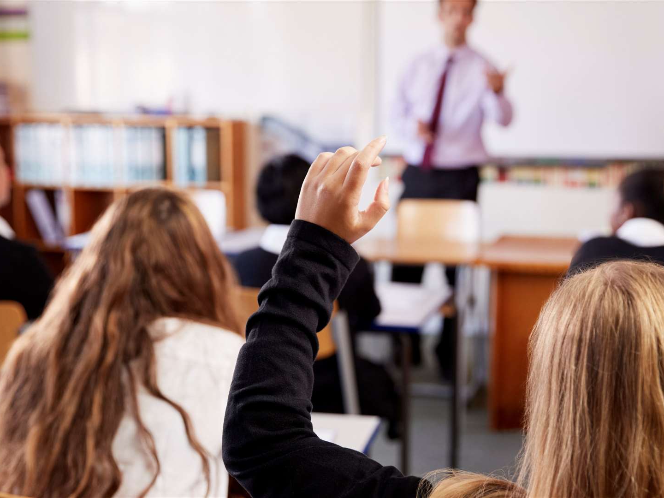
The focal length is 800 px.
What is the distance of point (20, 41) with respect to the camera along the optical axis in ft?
18.4

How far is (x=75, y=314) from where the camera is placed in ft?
4.82

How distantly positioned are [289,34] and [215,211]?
1323 mm

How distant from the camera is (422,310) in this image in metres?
2.95

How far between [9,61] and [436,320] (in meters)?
3.45

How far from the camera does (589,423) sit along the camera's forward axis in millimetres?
615

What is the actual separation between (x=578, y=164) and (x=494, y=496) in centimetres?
457

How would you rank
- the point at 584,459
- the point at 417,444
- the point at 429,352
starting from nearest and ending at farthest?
the point at 584,459, the point at 417,444, the point at 429,352

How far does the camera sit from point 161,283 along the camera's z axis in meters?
1.46

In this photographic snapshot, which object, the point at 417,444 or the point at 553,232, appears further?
the point at 553,232

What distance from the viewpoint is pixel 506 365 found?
345cm

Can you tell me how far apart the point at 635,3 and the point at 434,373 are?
247cm

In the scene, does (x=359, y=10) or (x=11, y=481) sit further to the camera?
(x=359, y=10)

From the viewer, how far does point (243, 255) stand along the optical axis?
2.59 metres

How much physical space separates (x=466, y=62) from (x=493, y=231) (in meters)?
1.05

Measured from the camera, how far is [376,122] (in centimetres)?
524

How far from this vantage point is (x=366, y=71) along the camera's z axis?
516 centimetres

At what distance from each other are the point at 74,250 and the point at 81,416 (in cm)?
294

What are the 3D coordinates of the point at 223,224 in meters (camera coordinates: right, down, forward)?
(-0.64, -0.15, 4.76)

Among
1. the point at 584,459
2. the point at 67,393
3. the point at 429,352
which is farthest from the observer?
the point at 429,352

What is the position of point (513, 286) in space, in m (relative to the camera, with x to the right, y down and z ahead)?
(0.76, 0.16, 3.36)

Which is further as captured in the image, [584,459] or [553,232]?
[553,232]

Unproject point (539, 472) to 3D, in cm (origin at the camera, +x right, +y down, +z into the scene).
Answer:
(17, 18, 66)
